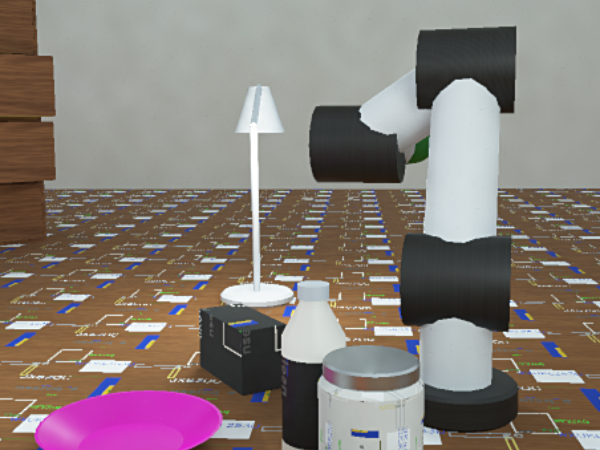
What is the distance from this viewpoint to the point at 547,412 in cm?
82.3

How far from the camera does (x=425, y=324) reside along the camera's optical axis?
0.803 meters

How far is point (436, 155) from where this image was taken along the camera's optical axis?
0.836 meters

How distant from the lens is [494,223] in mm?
813

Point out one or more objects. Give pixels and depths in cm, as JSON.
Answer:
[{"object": "plate", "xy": [129, 428], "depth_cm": 77.1}, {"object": "jar", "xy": [371, 430], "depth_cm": 59.1}, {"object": "bottle", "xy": [305, 368], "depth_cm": 68.4}]

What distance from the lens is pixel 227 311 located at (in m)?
0.954

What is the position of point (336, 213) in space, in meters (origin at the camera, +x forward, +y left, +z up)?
(2.601, -0.126, 0.041)

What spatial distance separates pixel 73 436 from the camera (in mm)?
742

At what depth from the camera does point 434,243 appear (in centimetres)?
78.9

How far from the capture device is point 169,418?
0.785 m

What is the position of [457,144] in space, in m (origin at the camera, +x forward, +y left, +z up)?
(0.823, -0.170, 0.088)
